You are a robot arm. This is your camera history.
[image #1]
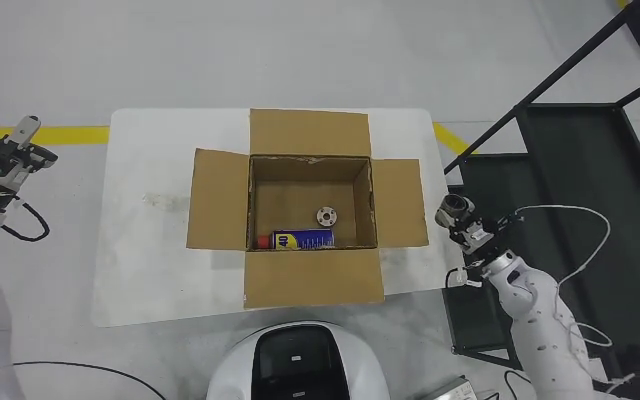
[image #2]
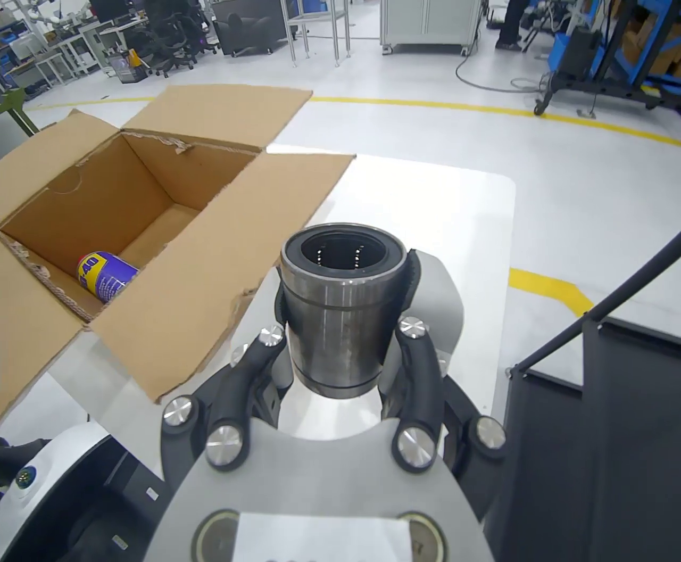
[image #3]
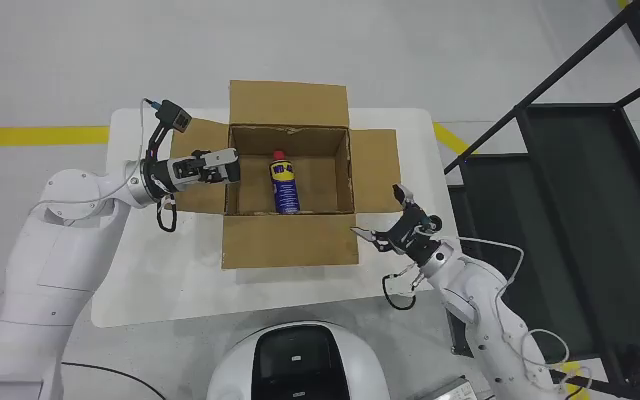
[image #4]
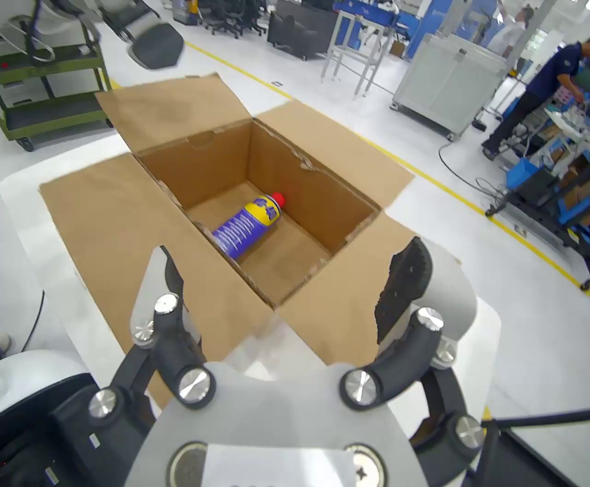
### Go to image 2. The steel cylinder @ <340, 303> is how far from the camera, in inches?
around 3.6 inches

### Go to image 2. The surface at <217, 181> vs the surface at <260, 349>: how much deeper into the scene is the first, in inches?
around 11.5 inches

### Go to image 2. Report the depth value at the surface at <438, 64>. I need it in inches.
around 96.0 inches

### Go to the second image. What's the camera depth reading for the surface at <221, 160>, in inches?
around 13.1 inches

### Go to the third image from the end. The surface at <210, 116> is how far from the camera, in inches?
around 13.6 inches

